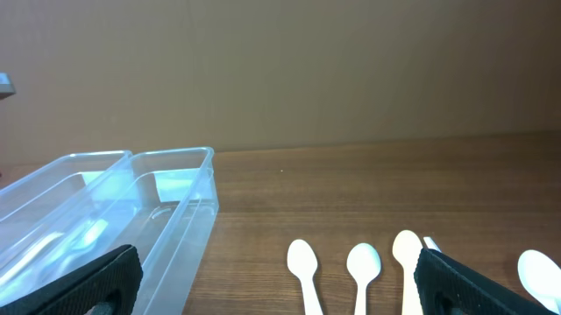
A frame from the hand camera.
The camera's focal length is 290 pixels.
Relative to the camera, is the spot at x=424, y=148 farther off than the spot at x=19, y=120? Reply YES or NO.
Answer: NO.
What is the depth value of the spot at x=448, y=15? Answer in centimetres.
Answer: 49.4 cm.
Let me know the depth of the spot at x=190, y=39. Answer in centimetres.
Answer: 55.0 cm.
